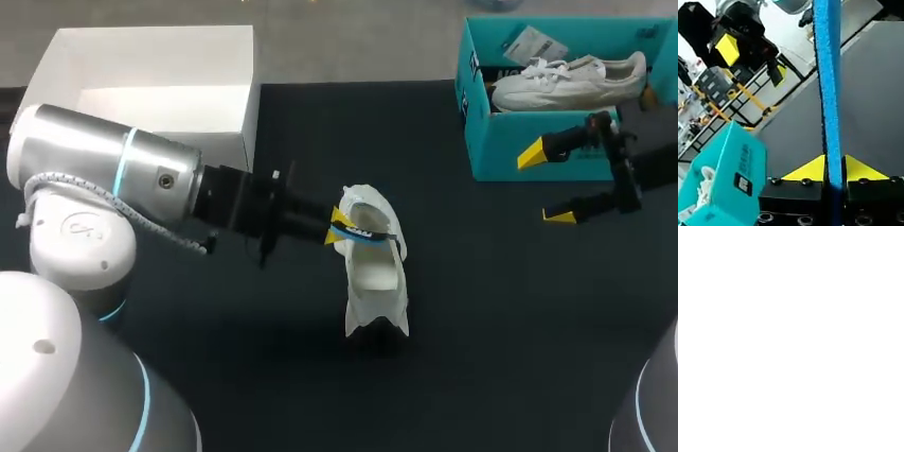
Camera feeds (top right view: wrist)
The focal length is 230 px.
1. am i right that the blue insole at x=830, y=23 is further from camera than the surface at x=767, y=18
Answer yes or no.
No.
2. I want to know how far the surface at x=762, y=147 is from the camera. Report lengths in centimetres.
79.6 centimetres.
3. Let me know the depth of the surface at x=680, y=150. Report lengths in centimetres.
321.4 centimetres.
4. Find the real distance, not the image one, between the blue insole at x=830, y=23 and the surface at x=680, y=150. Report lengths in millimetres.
3669 millimetres.
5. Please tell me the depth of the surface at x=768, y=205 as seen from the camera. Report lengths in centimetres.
8.1 centimetres.
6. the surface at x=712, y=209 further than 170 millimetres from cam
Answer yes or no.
Yes.
